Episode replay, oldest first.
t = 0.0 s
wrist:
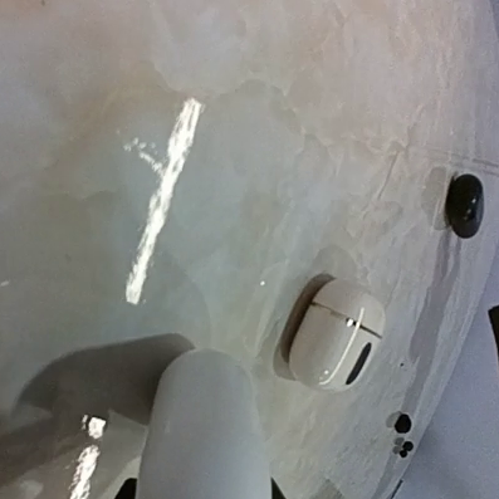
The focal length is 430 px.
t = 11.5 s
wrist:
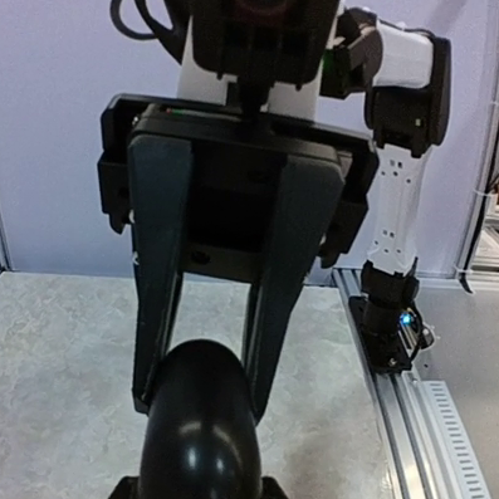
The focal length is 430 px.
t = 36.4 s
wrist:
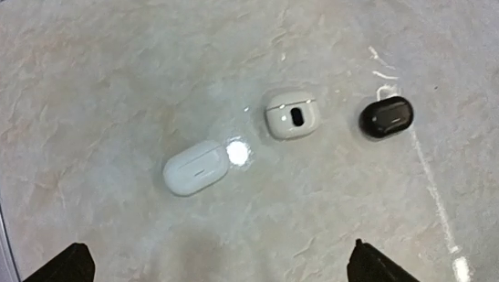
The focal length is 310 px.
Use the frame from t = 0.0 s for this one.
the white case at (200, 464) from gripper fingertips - 31 mm
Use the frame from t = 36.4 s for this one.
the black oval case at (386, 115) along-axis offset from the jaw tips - 202 mm
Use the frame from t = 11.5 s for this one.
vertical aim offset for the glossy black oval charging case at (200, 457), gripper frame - up: 25 mm
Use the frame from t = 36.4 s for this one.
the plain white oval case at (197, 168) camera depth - 286 mm
